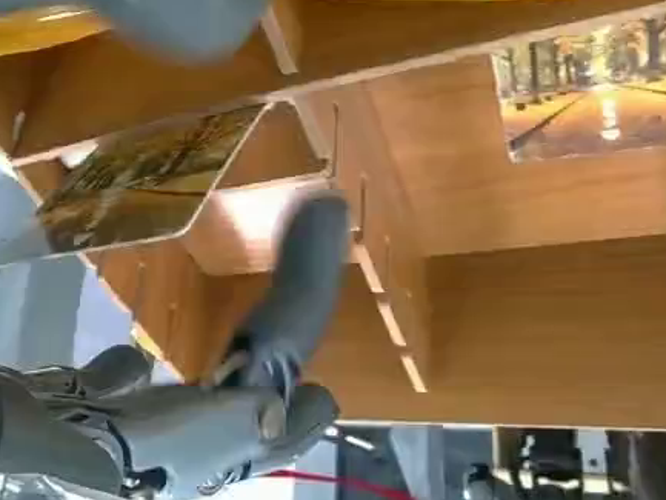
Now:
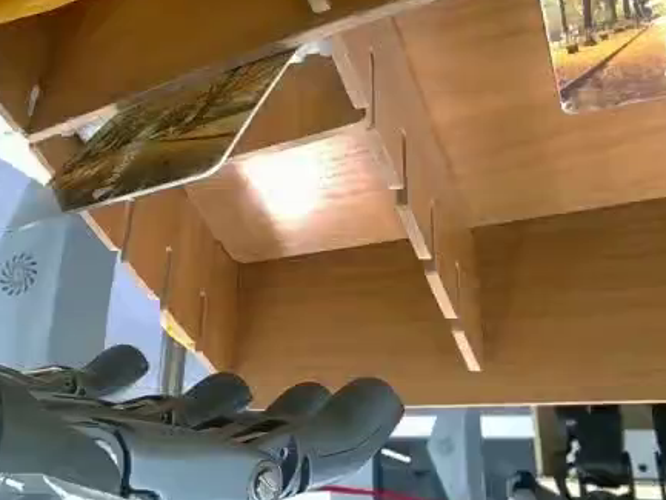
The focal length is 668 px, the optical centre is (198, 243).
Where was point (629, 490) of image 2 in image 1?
[579, 483]
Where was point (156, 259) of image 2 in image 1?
[129, 273]
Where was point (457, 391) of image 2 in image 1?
[404, 409]
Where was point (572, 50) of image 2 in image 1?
[520, 107]
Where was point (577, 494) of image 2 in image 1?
[529, 486]
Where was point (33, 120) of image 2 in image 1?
[17, 145]
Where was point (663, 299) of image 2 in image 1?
[592, 334]
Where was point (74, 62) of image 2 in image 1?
[58, 92]
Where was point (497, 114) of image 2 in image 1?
[452, 158]
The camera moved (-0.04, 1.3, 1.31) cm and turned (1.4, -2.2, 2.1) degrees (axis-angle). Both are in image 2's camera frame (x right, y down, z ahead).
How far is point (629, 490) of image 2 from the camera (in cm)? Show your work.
Match in image 1: (579, 483)
Lens distortion: too large to triangulate
Estimated depth ~ 165.3 cm
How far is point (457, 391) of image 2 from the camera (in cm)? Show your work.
Match in image 1: (404, 409)
Lens distortion: small
Corrected for the turn = (404, 409) rotated by (-1.4, 2.2, -2.1) degrees = (440, 420)
Shift in y = 420 - 391 = 29 px
Pixels from centre = 420 - 243 = 177 px
Depth = (focal length * move down - pixels from centre * move ahead) / shift = (668 * 1.3 - 177 * 1.31) / 29 = (868.4 - 231.87) / 29 = 636.53 / 29 = 21.9 cm
